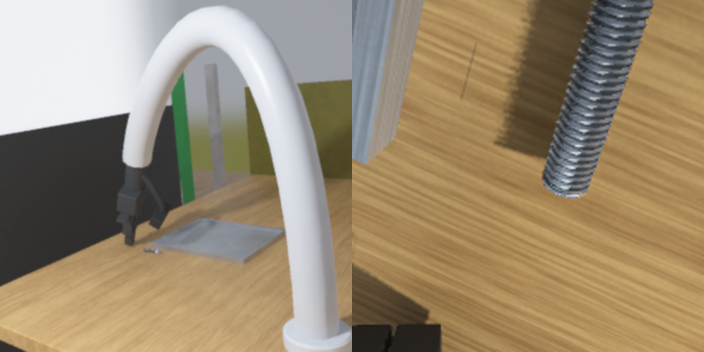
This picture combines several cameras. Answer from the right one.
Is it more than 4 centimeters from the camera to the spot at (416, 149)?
yes

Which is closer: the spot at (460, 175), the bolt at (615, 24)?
the bolt at (615, 24)

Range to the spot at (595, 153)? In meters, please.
0.080 meters

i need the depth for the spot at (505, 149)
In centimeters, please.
9.4 centimeters

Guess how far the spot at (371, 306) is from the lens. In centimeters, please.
12.5 centimeters

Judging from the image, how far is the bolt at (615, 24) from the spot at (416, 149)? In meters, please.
0.046 meters

